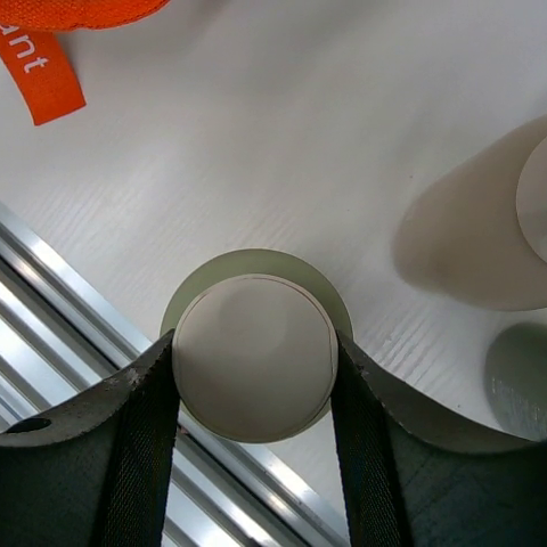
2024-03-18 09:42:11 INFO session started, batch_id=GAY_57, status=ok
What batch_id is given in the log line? GAY_57
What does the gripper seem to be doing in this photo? It seems to be grasping or placing a round-topped container on a pale surface.
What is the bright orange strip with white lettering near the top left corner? It looks like a fabric tag or label.
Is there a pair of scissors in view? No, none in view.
